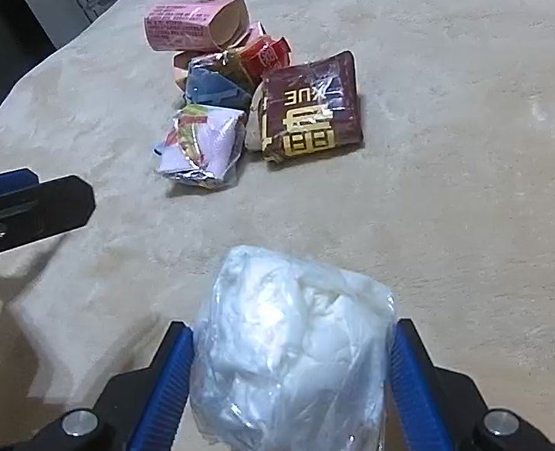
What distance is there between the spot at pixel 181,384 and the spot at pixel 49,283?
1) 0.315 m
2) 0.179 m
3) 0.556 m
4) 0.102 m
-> 2) 0.179 m
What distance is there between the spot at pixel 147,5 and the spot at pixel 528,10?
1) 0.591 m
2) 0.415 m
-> 2) 0.415 m
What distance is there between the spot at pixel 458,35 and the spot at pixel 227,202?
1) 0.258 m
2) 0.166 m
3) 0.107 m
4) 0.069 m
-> 2) 0.166 m
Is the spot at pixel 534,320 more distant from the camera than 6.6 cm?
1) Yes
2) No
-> 1) Yes
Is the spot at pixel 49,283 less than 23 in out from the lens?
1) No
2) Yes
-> 2) Yes
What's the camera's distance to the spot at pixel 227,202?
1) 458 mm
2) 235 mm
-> 2) 235 mm
